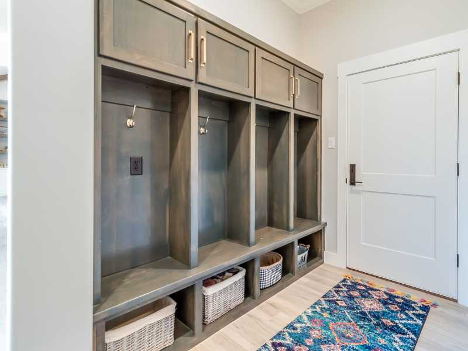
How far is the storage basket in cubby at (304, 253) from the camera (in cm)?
268.8
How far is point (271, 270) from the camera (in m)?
2.235
